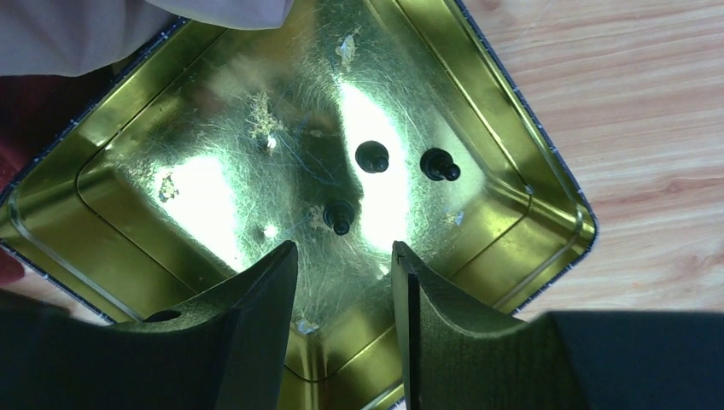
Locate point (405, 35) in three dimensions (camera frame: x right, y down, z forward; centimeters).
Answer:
(2.1, -7.7, 16.9)

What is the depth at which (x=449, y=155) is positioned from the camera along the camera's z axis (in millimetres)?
183

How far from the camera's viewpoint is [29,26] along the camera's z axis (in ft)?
0.251

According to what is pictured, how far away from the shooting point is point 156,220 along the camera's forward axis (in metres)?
0.177

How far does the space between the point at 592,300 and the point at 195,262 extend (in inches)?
9.45

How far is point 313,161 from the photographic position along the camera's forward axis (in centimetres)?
18.0

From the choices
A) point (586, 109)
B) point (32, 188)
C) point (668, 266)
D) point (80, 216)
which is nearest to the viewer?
point (32, 188)

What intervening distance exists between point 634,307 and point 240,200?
0.848ft

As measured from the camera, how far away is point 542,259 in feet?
0.561

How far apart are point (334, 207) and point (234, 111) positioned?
6.5cm

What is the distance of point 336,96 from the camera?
173mm

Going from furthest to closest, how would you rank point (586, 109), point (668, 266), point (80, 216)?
point (668, 266), point (586, 109), point (80, 216)

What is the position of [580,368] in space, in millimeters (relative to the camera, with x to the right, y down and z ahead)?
(19, 14, 31)

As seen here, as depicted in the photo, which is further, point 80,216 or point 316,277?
point 316,277

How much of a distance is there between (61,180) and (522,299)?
207 mm

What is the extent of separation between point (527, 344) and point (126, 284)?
0.542ft

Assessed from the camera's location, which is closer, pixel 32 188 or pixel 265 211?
pixel 32 188

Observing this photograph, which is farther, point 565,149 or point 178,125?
point 565,149

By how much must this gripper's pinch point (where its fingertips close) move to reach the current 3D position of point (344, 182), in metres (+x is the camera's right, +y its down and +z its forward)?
(-0.001, -0.030, 0.036)

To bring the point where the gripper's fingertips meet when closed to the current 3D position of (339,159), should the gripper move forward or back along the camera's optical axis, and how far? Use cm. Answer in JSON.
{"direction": "forward", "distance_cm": 3.3}

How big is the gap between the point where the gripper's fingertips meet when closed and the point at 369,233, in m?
0.048

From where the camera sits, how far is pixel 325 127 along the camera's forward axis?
176mm

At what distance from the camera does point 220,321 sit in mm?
70

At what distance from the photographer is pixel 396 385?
181 mm

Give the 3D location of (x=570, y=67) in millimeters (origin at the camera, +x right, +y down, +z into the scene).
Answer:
(110, -70, 189)

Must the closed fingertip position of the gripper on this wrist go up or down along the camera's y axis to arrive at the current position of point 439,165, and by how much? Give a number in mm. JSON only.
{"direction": "up", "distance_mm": 37}

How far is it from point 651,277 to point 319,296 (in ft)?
0.700
